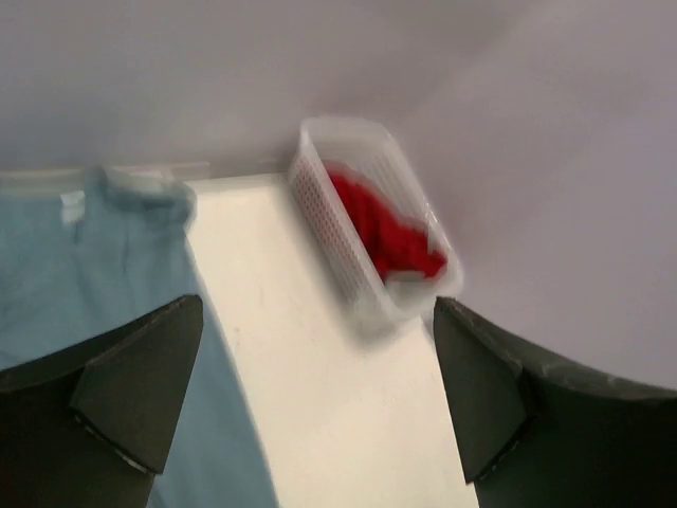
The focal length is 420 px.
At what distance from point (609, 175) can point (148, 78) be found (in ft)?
2.115

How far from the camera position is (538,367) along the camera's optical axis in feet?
0.266

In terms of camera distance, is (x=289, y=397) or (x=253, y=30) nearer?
(x=253, y=30)

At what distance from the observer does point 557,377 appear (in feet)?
0.245

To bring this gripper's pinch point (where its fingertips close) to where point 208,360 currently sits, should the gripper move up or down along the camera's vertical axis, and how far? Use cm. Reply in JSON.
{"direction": "down", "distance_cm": 10.3}

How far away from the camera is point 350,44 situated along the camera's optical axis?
0.534m

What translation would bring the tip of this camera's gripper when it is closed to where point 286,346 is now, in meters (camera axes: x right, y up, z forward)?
(-0.055, -0.104, 0.416)

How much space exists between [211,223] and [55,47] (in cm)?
26.6

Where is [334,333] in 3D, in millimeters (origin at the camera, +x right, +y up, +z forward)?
(7, -115, 634)

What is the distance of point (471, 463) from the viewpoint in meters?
0.108

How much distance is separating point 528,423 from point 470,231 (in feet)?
2.435

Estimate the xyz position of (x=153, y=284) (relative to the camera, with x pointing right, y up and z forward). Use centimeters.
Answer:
(-20.4, -3.0, 47.8)

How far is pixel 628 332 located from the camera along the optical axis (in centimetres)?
65.4

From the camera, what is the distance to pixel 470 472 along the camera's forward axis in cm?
10.9

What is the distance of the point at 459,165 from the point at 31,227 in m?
0.657

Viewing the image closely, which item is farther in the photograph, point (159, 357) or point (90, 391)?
point (159, 357)

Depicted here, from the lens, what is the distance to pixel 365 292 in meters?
0.639

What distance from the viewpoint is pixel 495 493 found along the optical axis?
9.2cm

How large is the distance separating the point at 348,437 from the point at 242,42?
510mm

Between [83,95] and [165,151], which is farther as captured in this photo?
[165,151]

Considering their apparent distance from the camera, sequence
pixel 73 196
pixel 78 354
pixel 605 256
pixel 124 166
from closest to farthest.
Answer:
1. pixel 78 354
2. pixel 73 196
3. pixel 124 166
4. pixel 605 256

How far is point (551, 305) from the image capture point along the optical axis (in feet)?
2.352

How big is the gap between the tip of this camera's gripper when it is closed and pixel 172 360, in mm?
51

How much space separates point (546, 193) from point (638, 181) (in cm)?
12.4

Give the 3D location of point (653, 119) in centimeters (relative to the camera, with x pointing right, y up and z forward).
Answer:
(45.1, 19.4, 57.4)

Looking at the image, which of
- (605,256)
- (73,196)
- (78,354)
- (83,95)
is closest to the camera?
(78,354)

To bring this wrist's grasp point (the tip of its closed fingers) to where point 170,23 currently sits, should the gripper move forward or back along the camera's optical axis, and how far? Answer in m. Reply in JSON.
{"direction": "forward", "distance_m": 0.223}
